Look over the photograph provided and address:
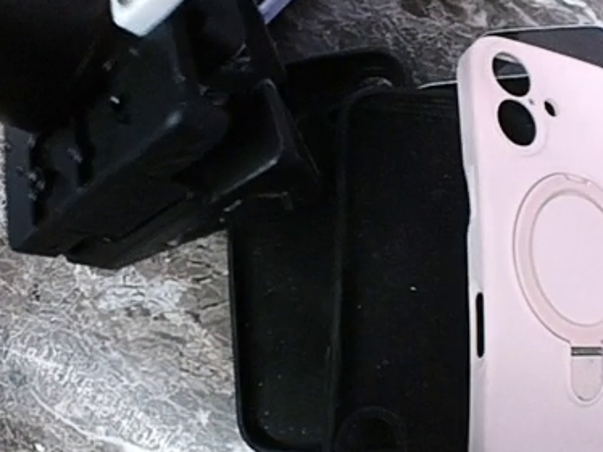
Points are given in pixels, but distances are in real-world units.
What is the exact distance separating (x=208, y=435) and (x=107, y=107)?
143mm

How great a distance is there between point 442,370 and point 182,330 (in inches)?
3.99

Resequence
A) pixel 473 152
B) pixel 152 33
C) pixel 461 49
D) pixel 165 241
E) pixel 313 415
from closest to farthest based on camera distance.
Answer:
1. pixel 152 33
2. pixel 165 241
3. pixel 473 152
4. pixel 313 415
5. pixel 461 49

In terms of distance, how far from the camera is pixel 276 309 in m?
0.21

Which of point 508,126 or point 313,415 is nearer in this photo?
point 508,126

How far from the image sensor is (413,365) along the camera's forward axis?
0.554 ft

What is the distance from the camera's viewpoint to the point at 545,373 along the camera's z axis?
0.498 ft

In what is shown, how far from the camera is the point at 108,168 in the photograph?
0.10 meters

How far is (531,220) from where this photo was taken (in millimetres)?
162

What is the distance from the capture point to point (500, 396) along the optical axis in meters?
0.15

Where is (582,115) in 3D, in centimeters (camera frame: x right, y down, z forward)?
(10.0, -4.1, 17.8)

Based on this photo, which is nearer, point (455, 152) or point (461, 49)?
point (455, 152)

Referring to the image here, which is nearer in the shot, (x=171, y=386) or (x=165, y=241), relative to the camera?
(x=165, y=241)

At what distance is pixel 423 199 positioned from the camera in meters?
0.18

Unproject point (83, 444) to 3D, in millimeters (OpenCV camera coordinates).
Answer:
(-91, 90, 205)

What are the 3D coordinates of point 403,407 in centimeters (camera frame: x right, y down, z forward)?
(3.3, 5.7, 16.7)

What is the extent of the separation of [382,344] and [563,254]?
0.07 m

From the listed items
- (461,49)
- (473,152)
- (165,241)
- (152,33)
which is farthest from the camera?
(461,49)

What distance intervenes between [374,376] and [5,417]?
0.542 ft

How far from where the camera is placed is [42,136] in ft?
0.38

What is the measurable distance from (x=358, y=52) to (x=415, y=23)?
0.120ft

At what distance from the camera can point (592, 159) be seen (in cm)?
17.4

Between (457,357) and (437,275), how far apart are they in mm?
27
